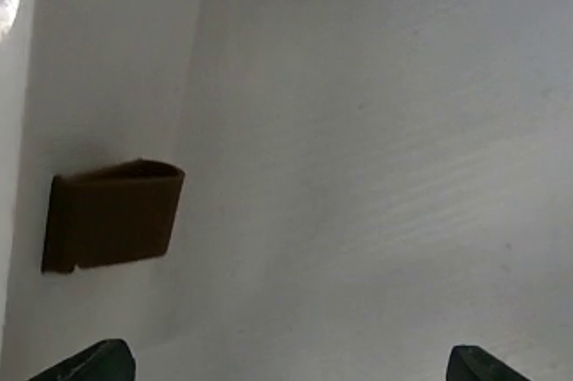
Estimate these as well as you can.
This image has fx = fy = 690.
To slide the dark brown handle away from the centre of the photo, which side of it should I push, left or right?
right
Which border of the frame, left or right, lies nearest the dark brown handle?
left
